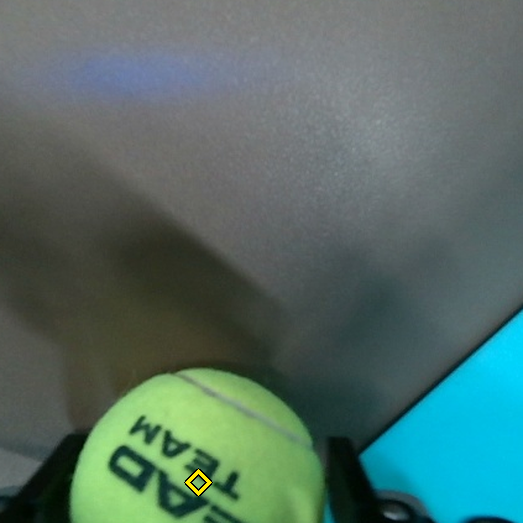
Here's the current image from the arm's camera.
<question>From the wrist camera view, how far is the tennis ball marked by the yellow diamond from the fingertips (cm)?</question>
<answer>5.1 cm.</answer>
